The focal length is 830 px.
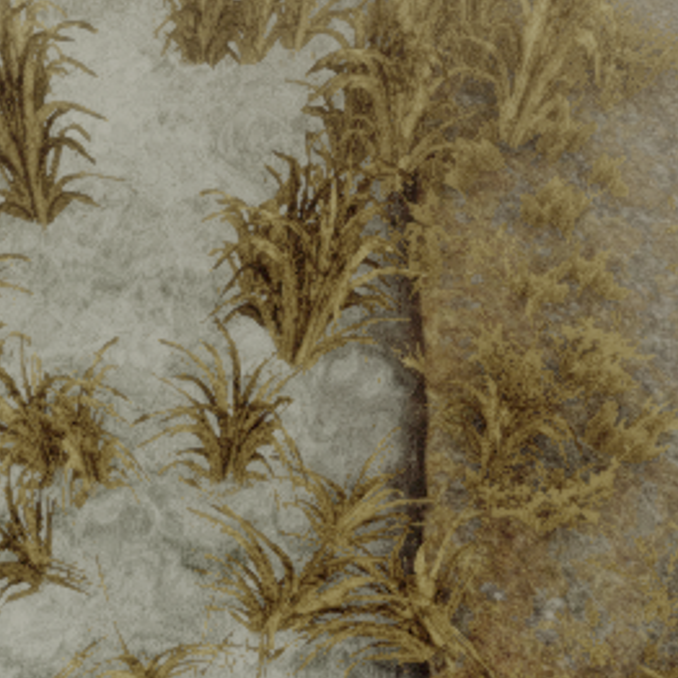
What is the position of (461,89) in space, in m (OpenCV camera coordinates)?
(0.92, -2.01, 6.74)

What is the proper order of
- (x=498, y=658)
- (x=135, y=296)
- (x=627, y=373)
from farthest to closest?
(x=135, y=296) → (x=627, y=373) → (x=498, y=658)

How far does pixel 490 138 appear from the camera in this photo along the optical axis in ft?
20.5

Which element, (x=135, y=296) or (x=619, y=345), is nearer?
(x=619, y=345)

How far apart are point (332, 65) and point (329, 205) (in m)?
1.24

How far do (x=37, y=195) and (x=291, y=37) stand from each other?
260cm

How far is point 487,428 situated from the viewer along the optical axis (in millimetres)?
4779

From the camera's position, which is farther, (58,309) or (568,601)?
(58,309)

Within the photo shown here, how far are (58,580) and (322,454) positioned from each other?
180 centimetres

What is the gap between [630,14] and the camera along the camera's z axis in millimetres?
6854

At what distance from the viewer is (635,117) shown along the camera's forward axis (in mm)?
6797

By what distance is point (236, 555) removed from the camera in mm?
4956

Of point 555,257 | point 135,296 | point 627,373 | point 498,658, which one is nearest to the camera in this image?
point 498,658

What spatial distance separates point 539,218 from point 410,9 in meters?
1.73

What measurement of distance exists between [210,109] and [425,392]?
286 centimetres

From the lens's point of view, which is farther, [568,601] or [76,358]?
[76,358]

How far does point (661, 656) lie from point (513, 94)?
11.7ft

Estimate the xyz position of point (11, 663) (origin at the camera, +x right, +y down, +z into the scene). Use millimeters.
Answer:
(-1822, 1781, 4431)

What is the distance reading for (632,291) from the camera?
5.97 metres

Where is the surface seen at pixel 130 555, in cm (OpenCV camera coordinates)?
(-126, 126, 482)

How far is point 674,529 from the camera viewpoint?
519 centimetres

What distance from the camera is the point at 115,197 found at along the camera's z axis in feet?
19.5

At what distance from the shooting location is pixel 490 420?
4.69 m
